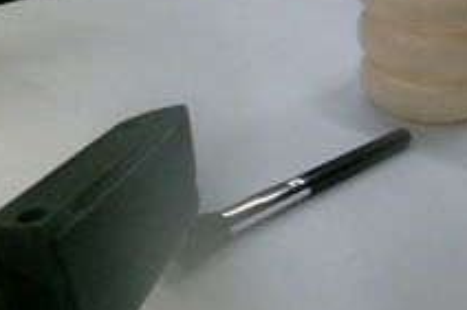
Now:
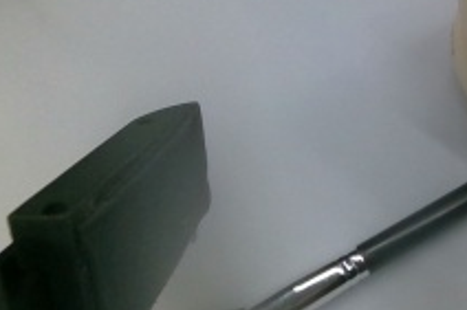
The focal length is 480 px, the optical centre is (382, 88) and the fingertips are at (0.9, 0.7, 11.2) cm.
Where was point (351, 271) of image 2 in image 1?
[297, 188]
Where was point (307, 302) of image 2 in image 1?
[266, 205]
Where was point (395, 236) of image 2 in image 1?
[326, 169]
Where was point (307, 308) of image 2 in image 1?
[266, 210]
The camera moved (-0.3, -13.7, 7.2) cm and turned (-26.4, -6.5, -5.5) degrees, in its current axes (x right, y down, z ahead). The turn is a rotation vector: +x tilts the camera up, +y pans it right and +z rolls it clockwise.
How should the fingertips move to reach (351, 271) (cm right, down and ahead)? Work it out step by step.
Same point in image 1: (297, 188)
Lens distortion: small
Corrected for the turn = (297, 188) rotated by (26.4, 6.5, 5.5) degrees = (354, -43)
Disparity in y = -43 - 271 = -314 px
Pixels from centre = -43 - 88 = -131 px
Depth = (focal length × move down - pixels from centre × move ahead) / disparity = (480 × (-13.7) - (-131) × 7.2) / (-314) = (-6576 - (-943.2)) / (-314) = -5632.8 / (-314) = 17.9 cm
Right of the camera = (x - centre x) × depth / focal length = (351 - 382) × 17.9 / 480 = -1.2 cm
Down from the camera = (y - centre y) × depth / focal length = (271 - 88) × 17.9 / 480 = 6.8 cm
Offset = (right, down, depth) - fingertips = (-1.2, 6.8, 17.9) - (0.9, 0.7, 11.2) = (-2.1, 6.1, 6.7) cm
Would closing now pinch that exact spot? no
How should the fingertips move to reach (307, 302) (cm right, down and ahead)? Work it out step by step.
Same point in image 1: (266, 205)
Lens distortion: small
Corrected for the turn = (266, 205) rotated by (26.4, 6.5, 5.5) degrees = (323, -29)
Disparity in y = -29 - 302 = -331 px
Pixels from centre = -29 - 88 = -117 px
Depth = (focal length × move down - pixels from centre × move ahead) / disparity = (480 × (-13.7) - (-117) × 7.2) / (-331) = (-6576 - (-842.4)) / (-331) = -5733.6 / (-331) = 17.3 cm
Right of the camera = (x - centre x) × depth / focal length = (307 - 382) × 17.3 / 480 = -2.7 cm
Down from the camera = (y - centre y) × depth / focal length = (302 - 88) × 17.3 / 480 = 7.7 cm
Offset = (right, down, depth) - fingertips = (-2.7, 7.7, 17.3) - (0.9, 0.7, 11.2) = (-3.6, 7.0, 6.1) cm
Would closing now pinch that exact spot? no
